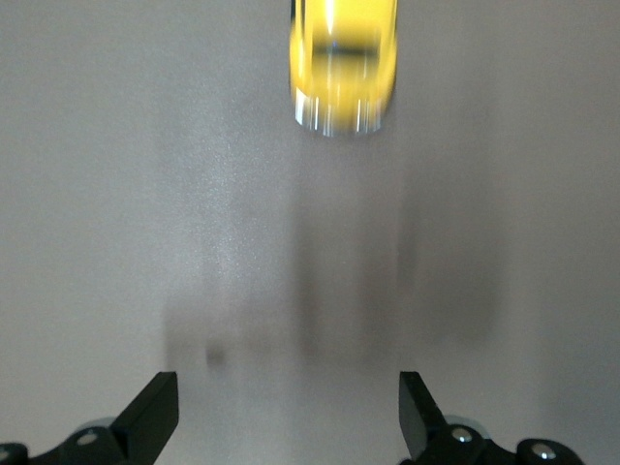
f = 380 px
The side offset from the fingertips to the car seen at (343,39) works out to 2.1 cm to the right.
